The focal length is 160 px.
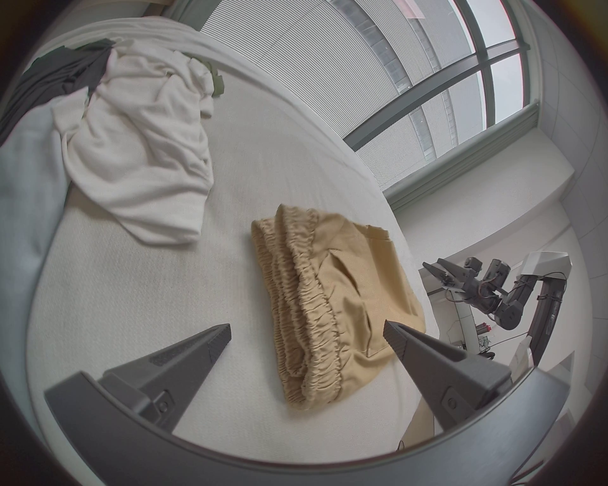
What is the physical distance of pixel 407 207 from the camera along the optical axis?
1.766m

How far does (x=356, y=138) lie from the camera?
3.825 ft

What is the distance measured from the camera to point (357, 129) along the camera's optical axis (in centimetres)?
115.3

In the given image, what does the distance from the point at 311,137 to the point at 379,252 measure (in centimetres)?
36.3

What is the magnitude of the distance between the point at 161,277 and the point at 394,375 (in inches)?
13.16

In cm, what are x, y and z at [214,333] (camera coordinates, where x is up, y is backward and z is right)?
(-4.8, -7.4, -4.7)

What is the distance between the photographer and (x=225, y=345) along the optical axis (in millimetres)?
84

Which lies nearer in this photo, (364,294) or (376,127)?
(364,294)

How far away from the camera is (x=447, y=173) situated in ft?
4.380

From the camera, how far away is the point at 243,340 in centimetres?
9.8

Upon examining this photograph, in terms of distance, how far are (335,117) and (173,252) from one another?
1398 mm

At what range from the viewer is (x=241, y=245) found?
13.2 cm

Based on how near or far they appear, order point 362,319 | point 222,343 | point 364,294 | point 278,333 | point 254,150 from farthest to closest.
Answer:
point 254,150 > point 364,294 > point 362,319 > point 278,333 > point 222,343

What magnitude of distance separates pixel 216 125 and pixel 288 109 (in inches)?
13.82

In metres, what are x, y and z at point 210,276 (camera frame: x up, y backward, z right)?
(-0.023, -0.103, -0.064)

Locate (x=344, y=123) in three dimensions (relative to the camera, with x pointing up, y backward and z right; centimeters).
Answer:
(95.0, -110.2, 32.6)

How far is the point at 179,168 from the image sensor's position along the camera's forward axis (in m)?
0.099

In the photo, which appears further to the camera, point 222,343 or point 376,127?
point 376,127

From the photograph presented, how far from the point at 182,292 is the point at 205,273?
0.020 metres

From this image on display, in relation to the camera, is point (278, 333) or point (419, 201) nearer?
point (278, 333)

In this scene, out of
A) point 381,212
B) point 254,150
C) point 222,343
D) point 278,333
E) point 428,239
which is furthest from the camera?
point 428,239

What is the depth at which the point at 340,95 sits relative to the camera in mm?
898

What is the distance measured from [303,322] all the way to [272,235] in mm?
66
